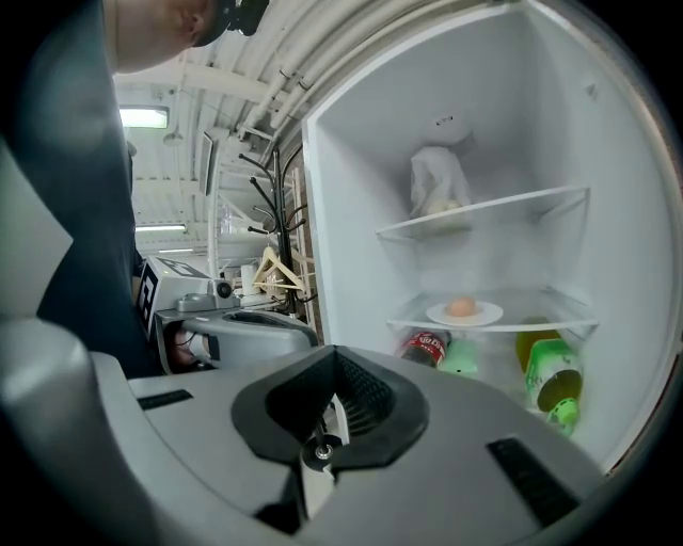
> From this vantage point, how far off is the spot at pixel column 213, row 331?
0.098 meters
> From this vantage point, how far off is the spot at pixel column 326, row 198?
0.263 meters
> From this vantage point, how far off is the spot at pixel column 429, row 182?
0.332 meters
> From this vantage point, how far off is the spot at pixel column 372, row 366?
0.078 meters
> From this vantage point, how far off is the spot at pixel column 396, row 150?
0.332 meters
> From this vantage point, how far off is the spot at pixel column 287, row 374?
0.067 meters
